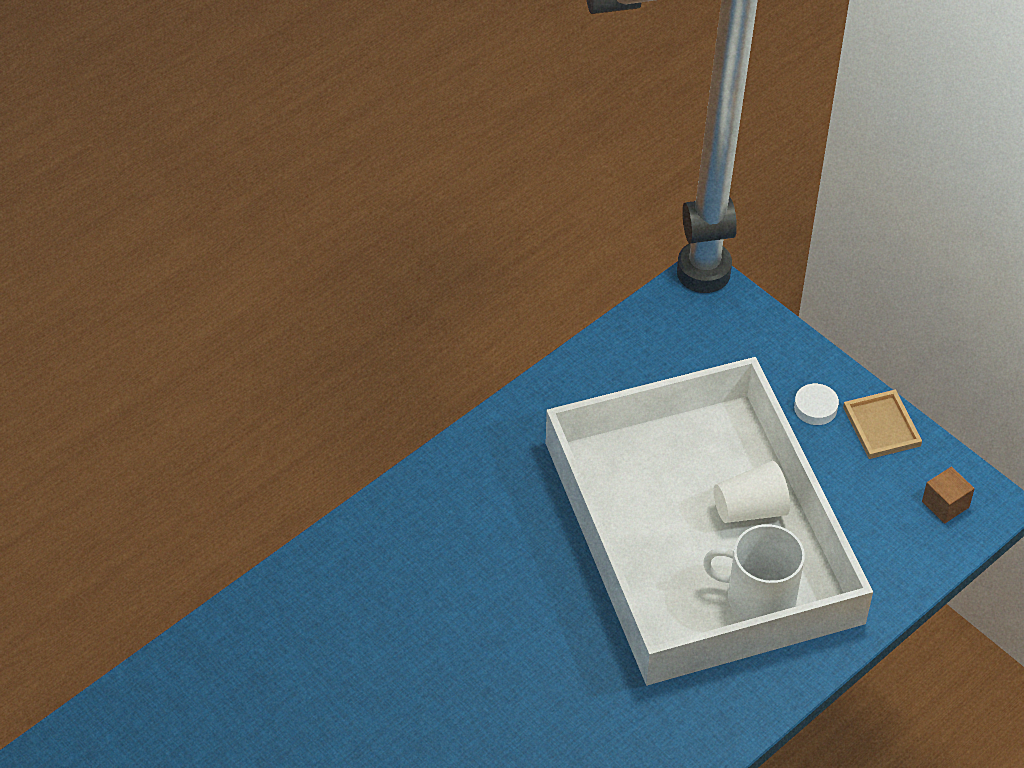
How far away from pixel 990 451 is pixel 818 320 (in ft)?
1.190

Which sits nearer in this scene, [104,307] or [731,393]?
[731,393]

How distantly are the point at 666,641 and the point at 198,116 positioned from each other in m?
2.091

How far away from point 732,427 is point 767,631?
1.185 feet

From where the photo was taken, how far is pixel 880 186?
347.9 centimetres

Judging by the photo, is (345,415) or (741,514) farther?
(345,415)

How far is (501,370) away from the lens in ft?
14.079

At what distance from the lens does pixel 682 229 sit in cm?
451.1

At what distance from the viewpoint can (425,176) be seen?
180.83 inches

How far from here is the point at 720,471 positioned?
3.144 m

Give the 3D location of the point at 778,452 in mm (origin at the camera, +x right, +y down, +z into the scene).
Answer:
(360, 92, 3149)

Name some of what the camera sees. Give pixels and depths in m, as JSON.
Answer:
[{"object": "cup", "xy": [753, 494], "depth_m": 3.043}, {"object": "cap", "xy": [816, 404], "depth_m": 3.198}]

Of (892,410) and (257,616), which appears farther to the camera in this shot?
(892,410)

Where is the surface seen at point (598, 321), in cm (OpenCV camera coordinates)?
(12.3, -8.9, 331.0)

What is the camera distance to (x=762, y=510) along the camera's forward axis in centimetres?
305.1

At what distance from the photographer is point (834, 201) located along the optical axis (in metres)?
3.588

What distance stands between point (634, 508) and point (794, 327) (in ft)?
1.298

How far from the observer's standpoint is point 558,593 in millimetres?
3025
